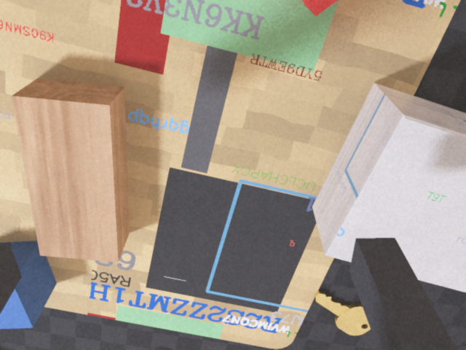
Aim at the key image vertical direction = down
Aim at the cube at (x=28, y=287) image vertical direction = down
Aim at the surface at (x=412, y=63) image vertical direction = up
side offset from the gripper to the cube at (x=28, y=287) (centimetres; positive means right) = -8.2
